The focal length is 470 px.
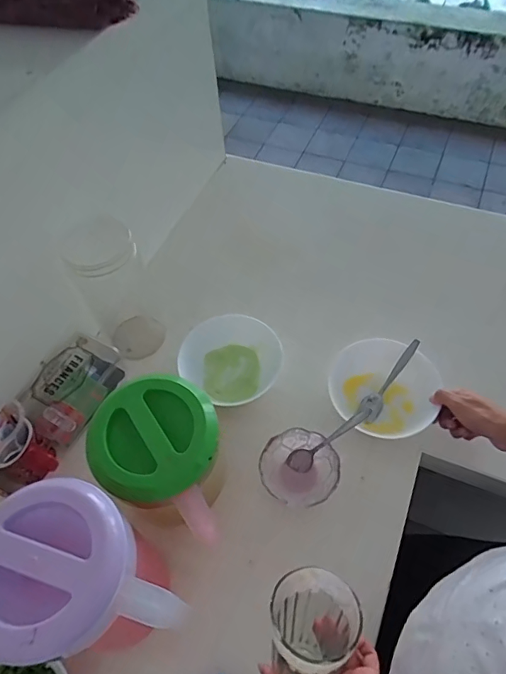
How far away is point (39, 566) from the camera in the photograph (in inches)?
13.84

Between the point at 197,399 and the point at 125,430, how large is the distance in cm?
8.2

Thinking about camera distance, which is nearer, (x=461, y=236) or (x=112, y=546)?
(x=112, y=546)

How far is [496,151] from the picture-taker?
6.454ft

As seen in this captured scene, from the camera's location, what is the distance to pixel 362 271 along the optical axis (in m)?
0.919

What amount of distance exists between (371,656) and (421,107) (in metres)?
2.439

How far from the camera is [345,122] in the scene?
202.3cm

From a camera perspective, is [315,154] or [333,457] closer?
[333,457]

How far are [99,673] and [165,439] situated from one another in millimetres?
243

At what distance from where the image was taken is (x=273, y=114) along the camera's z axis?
2192 millimetres

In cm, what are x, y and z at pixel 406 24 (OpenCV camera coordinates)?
(64.9, -131.8, 197.1)

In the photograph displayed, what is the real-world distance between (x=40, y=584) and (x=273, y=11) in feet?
8.210

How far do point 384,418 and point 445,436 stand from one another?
0.256ft

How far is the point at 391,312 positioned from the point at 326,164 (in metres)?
1.406

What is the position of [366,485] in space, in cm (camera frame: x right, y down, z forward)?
(14.4, 18.9, 59.3)

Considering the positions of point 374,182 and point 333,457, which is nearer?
point 333,457

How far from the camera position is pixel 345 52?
2174mm

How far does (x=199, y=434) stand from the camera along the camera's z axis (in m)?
0.490

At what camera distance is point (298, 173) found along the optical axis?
0.919 metres

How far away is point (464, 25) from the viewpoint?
1.930 meters

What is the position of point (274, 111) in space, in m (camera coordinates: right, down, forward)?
(0.102, -1.061, 2.197)

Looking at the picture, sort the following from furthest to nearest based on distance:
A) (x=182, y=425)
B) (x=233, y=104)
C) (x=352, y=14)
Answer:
(x=233, y=104) → (x=352, y=14) → (x=182, y=425)

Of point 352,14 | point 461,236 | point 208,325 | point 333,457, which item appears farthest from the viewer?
point 352,14
